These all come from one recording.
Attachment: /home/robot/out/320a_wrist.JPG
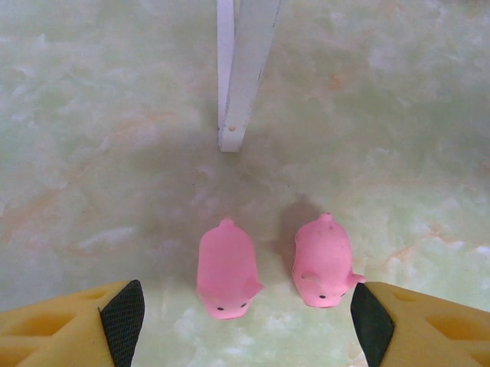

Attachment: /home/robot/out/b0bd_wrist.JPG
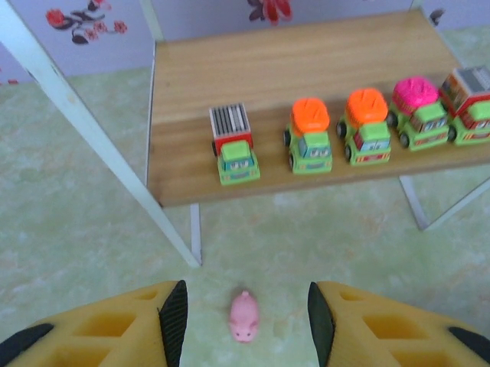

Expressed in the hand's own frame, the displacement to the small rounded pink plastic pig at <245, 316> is 0.3 centimeters left, 19.7 centimeters down and 13.3 centimeters forward.
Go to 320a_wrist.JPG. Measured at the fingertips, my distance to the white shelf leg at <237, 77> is 7.1 centimeters.
